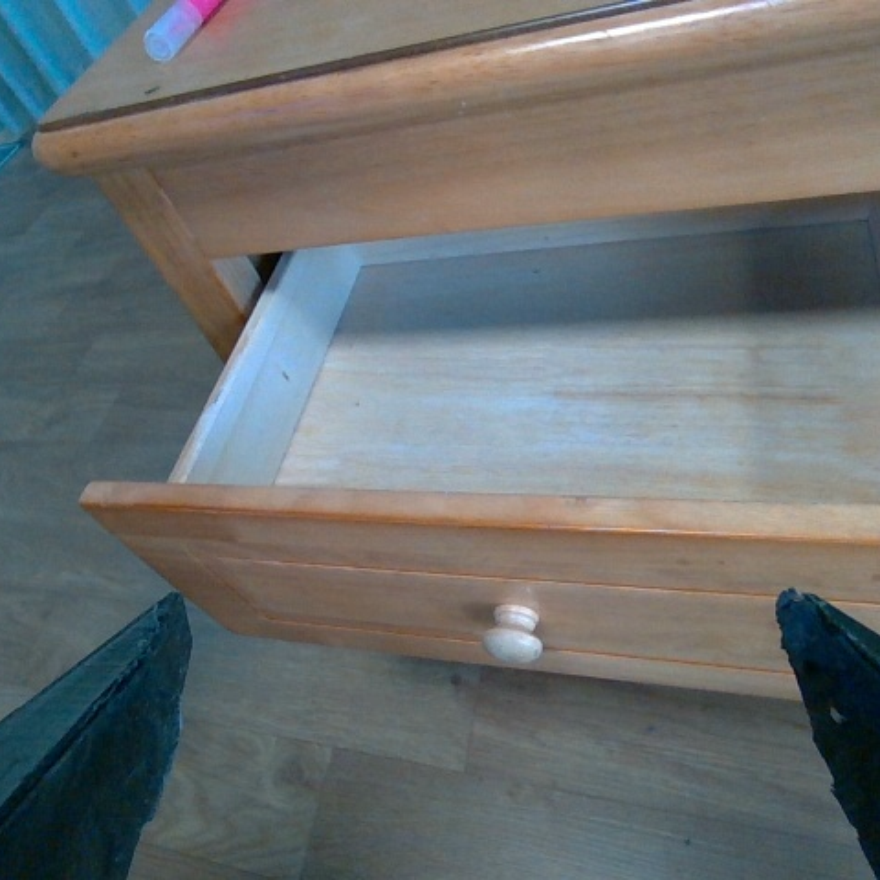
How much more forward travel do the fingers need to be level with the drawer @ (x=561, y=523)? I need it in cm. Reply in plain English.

In the gripper's forward direction, the gap from the tips to the drawer @ (x=561, y=523) measures 12.3 centimetres.

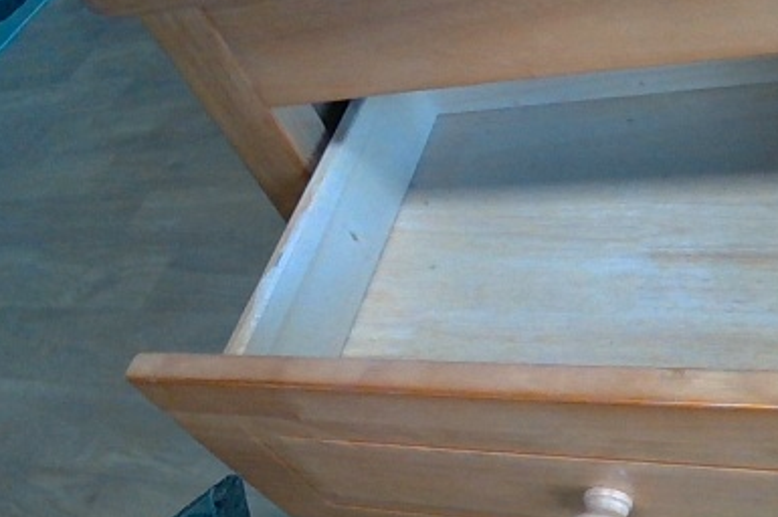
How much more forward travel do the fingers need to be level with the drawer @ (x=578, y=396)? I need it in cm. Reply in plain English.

In the gripper's forward direction, the gap from the tips to the drawer @ (x=578, y=396) measures 13.0 centimetres.

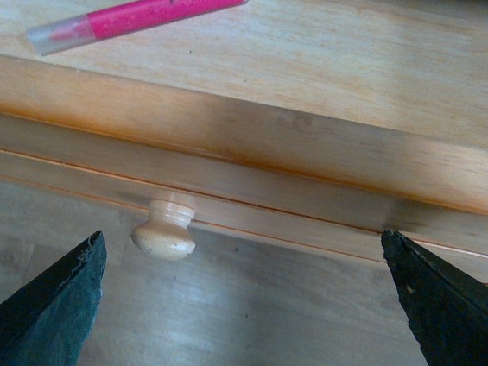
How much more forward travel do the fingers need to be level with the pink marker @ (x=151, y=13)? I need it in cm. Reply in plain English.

In the gripper's forward direction, the gap from the tips to the pink marker @ (x=151, y=13) measures 10.9 centimetres.

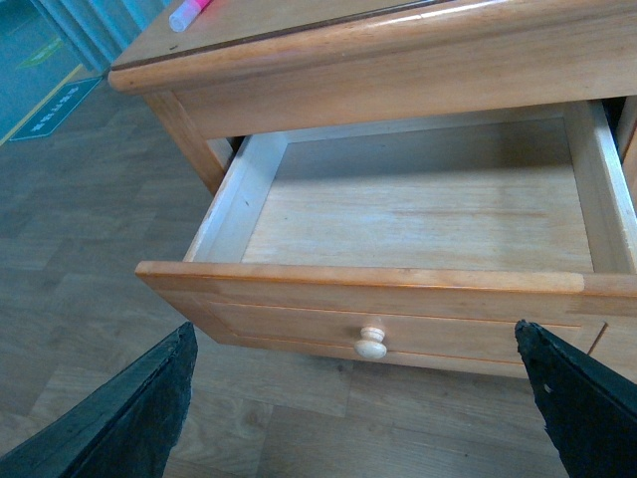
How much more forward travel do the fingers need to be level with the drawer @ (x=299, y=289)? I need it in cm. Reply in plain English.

In the gripper's forward direction, the gap from the tips to the drawer @ (x=299, y=289) measures 14.6 centimetres.

